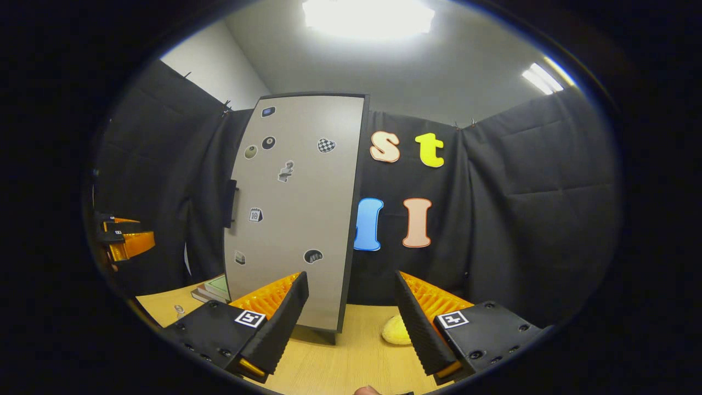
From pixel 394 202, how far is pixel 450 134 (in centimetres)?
71.0

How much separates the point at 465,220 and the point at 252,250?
3.260ft

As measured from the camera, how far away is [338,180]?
43.6 cm

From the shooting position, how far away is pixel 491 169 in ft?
2.362

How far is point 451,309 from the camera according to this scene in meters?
0.078

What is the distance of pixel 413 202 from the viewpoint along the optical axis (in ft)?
3.088

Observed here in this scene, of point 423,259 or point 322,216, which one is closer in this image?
point 322,216

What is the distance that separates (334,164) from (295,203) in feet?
0.492

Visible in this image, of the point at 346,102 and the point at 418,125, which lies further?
the point at 418,125

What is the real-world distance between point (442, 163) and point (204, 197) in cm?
151.0

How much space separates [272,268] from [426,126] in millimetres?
1254

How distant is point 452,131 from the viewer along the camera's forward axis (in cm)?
101.3

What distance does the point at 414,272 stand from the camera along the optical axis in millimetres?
875

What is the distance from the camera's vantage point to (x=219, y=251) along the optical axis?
0.780m

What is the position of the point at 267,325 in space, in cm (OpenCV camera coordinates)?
(-4.3, 7.1, 6.0)

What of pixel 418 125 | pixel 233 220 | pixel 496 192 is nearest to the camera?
pixel 233 220

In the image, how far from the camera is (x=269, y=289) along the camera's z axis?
104mm

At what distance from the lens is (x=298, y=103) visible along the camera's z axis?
1.486 ft

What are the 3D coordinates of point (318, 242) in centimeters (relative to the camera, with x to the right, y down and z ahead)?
(-8.5, 11.4, 42.1)

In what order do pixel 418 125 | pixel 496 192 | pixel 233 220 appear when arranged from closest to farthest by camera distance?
pixel 233 220 → pixel 496 192 → pixel 418 125

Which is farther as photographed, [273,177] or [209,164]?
[209,164]

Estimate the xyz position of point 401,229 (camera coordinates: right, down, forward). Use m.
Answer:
(0.266, 0.172, 0.922)

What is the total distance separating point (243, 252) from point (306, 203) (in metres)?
0.256
